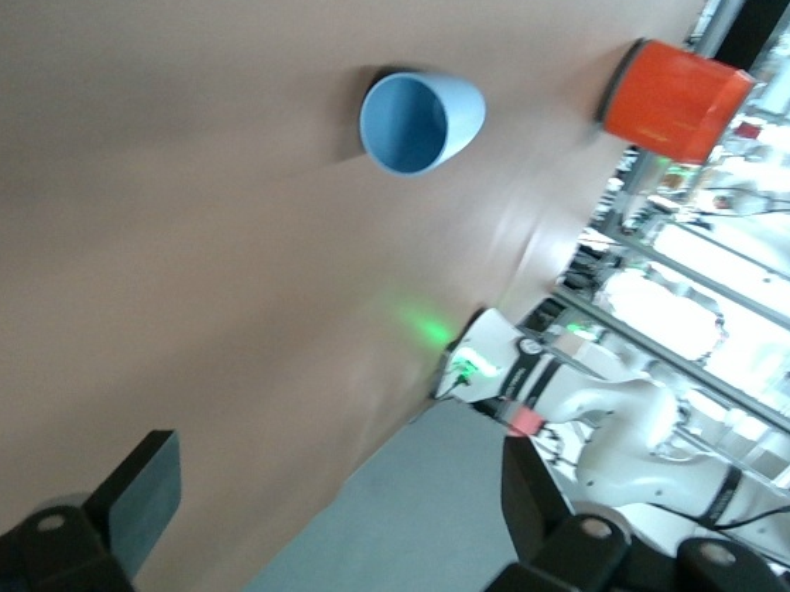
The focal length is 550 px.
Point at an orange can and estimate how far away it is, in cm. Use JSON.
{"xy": [671, 101], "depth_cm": 93.0}
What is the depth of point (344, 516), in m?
0.94
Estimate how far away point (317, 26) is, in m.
0.36
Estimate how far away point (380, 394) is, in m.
0.86
